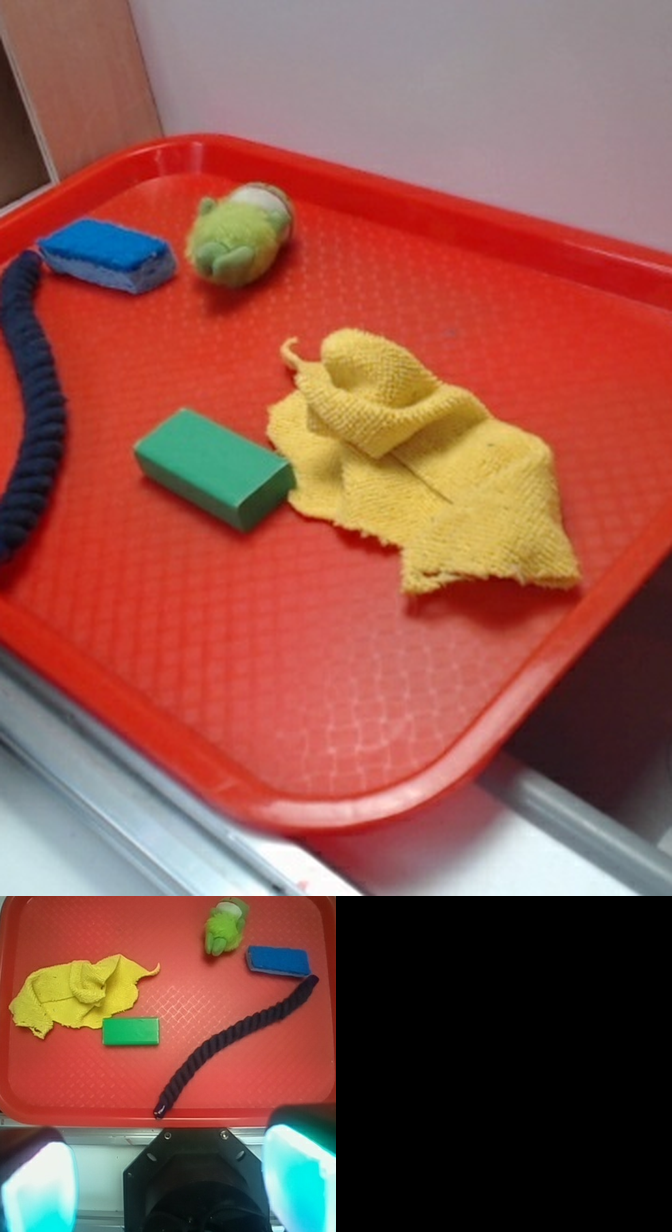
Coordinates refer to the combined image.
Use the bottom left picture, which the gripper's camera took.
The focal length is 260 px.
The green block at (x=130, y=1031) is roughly 29 mm across.
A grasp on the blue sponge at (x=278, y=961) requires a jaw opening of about 30 mm.
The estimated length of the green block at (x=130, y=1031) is 62 mm.
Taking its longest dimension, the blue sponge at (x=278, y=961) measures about 72 mm.
